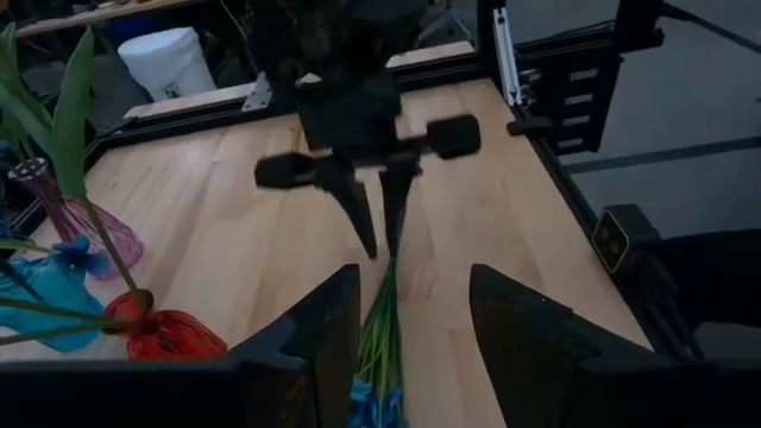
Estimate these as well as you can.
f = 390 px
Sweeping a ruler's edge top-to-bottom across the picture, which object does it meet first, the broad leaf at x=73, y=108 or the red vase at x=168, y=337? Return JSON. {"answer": "the broad leaf"}
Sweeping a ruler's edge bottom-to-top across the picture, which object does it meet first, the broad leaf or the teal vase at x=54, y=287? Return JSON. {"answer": "the teal vase"}
